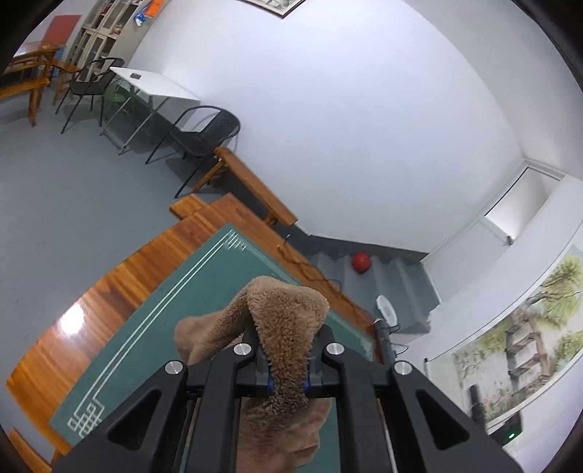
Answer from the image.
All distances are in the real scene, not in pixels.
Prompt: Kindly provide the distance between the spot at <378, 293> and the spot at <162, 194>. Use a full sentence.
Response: The distance of the spot at <378, 293> from the spot at <162, 194> is about 203 centimetres.

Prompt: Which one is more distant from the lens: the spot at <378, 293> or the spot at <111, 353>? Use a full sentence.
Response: Out of the spot at <378, 293> and the spot at <111, 353>, the one further from the camera is the spot at <378, 293>.

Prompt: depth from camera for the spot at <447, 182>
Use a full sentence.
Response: Along the camera's viewing axis, the spot at <447, 182> is 165 centimetres out.

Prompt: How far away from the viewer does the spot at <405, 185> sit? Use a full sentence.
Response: Seen from the camera, the spot at <405, 185> lies at a depth of 179 centimetres.

